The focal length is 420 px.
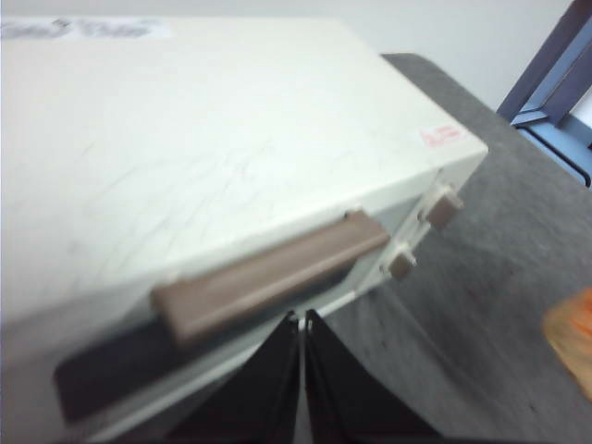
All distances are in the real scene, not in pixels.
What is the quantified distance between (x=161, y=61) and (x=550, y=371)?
0.506 meters

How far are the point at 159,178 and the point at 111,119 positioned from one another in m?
0.048

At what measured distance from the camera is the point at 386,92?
34.6 cm

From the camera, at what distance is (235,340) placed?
31.6 cm

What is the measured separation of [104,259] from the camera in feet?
0.556

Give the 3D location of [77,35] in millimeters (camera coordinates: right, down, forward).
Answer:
(-142, -118, 266)

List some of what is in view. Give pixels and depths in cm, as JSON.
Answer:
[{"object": "handle", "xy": [269, 272], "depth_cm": 20.6}]

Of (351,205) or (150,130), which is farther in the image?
(351,205)

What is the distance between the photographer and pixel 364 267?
389 mm

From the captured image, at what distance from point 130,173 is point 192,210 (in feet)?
0.117

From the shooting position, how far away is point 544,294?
0.568m

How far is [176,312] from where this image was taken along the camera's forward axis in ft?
0.585

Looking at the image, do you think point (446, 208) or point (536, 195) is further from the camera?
point (536, 195)

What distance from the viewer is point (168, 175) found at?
211 millimetres

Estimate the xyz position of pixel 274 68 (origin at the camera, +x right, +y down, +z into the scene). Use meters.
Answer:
(-0.022, -0.115, 0.316)

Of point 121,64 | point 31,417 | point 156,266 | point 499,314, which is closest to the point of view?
point 156,266

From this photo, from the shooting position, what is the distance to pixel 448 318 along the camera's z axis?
1.589ft

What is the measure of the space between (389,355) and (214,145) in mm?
294
